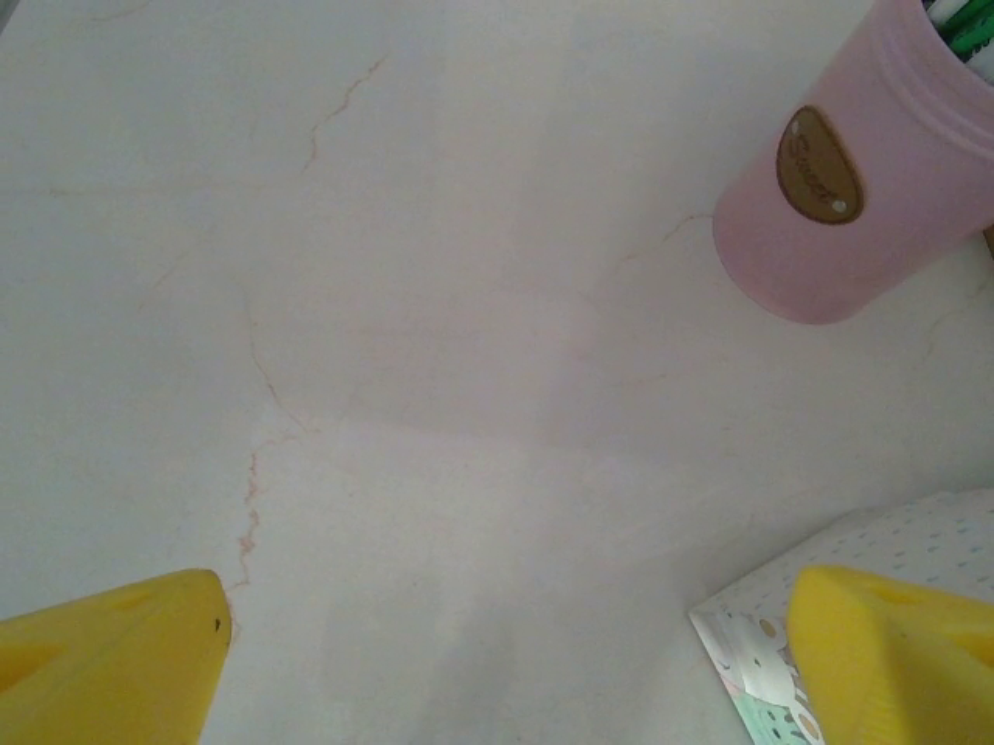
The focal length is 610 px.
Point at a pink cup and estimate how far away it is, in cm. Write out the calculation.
Position in the image: (875, 179)
Endpoints: (794, 115), (954, 243)
Size in the image = √((954 - 794)² + (243 - 115)²) = 205 px
Physical size ≈ 9.0 cm
Distance from the camera = focal length × physical size / size in the image = 610 × 9.0 / 205 = 26.8 cm
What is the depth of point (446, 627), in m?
0.264
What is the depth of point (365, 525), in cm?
27.4
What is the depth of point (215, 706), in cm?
24.2
